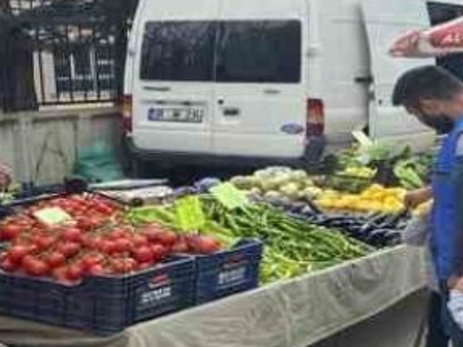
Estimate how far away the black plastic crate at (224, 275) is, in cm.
441.8
